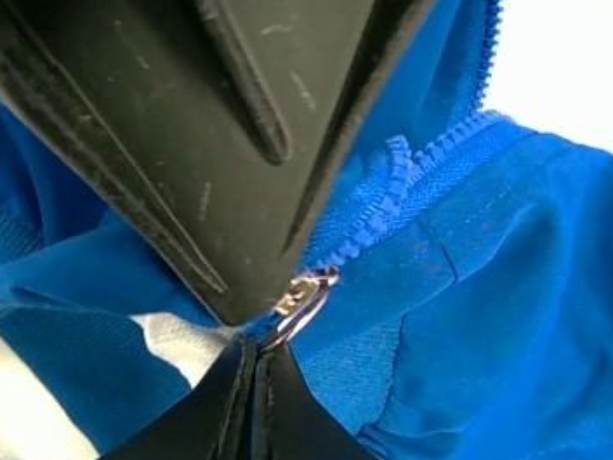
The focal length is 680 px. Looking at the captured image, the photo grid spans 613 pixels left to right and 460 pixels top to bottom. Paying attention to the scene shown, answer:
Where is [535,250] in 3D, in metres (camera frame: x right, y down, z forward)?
(0.063, 0.006, 0.188)

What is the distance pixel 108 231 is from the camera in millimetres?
124

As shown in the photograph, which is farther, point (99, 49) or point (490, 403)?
point (490, 403)

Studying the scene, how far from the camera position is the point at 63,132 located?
0.080 metres

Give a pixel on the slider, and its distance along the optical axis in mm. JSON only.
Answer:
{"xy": [304, 302], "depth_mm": 141}

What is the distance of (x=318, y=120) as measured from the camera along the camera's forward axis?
10.4 centimetres

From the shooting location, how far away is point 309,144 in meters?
0.106

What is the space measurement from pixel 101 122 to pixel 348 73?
0.118ft

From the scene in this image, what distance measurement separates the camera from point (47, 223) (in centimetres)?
18.1

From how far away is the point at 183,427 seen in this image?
8.9 cm

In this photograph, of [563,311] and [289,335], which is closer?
[289,335]

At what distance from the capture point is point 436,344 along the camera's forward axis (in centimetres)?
19.7

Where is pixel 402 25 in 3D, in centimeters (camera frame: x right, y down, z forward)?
(1.3, -2.8, 9.4)

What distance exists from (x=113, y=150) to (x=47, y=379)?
17.6cm

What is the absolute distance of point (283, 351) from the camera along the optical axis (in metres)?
0.129

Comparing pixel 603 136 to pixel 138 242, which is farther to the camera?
pixel 603 136

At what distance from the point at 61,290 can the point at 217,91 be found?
0.182ft

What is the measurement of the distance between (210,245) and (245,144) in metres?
0.019
